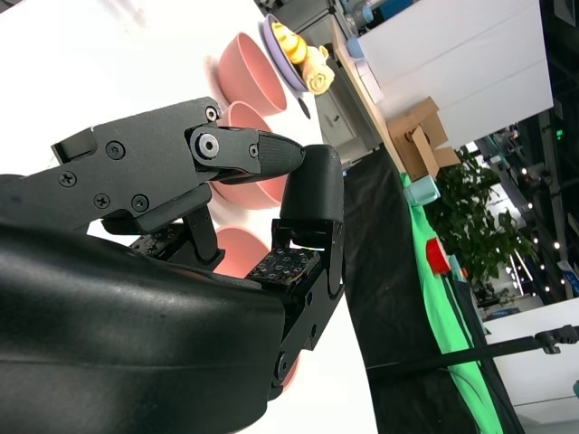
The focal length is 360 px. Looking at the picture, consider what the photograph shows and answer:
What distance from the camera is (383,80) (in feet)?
6.976

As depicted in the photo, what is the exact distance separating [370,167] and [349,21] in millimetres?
1344

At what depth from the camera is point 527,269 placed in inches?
154.14

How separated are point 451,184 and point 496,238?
0.651m

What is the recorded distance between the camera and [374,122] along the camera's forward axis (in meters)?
1.862

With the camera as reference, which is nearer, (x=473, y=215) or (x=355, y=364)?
(x=355, y=364)

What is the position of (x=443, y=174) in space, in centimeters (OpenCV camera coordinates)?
(149.5, -44.7, 350.6)

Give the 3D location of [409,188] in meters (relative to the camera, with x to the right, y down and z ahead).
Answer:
(0.359, -0.095, 1.091)

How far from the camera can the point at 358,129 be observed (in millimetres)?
2019

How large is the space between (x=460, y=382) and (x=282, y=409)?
58.3 centimetres

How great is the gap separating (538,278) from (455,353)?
13.349ft

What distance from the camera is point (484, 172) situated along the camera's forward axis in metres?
3.615

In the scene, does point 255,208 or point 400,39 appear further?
point 400,39

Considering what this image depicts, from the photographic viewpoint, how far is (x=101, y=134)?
7.1cm

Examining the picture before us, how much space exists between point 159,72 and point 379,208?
801mm

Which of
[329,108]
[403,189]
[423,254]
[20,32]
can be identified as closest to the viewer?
[20,32]

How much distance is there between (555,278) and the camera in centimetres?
389.0

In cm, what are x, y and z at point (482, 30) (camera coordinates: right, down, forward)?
(105.2, -104.5, 194.6)

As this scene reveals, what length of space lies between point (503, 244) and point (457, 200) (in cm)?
58.1

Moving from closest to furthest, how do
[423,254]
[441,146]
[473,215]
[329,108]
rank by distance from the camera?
1. [423,254]
2. [329,108]
3. [441,146]
4. [473,215]

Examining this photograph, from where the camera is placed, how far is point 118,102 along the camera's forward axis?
303mm

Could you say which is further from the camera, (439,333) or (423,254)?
(423,254)

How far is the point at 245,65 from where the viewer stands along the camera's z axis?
45.5 cm
